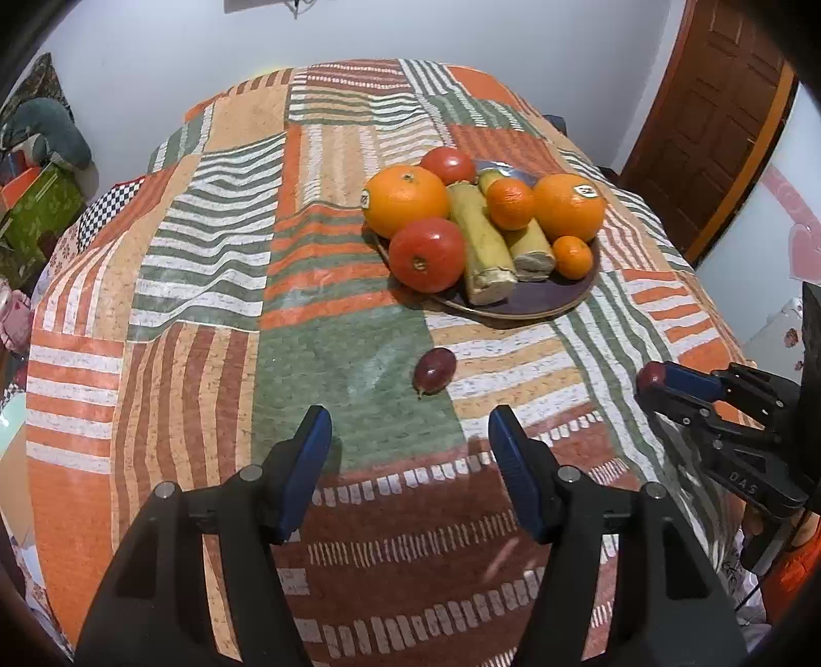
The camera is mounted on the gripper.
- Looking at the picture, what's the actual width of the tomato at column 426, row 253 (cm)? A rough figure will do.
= 4
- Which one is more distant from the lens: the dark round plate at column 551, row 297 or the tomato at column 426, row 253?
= dark round plate
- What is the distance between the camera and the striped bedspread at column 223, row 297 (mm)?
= 194
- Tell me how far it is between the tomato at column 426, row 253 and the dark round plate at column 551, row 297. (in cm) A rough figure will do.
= 10
